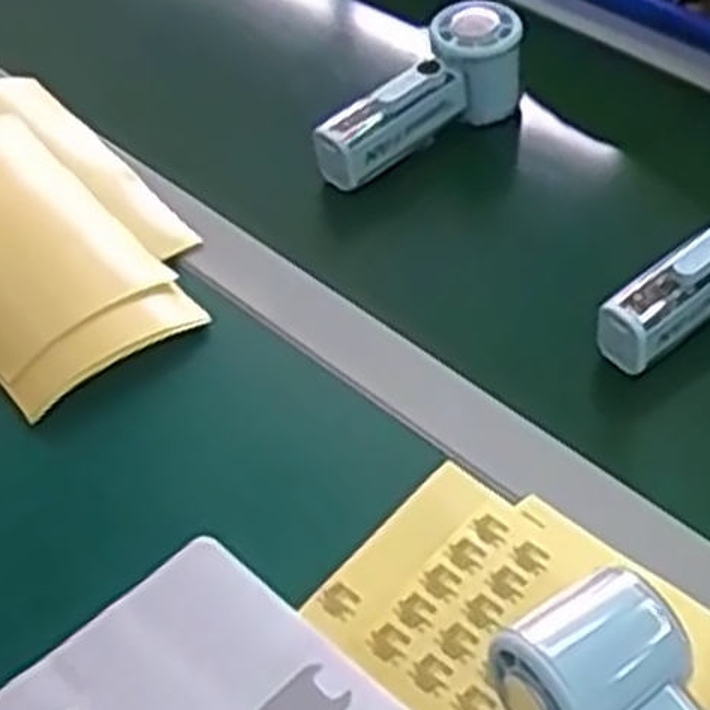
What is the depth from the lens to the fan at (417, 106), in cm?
73.0
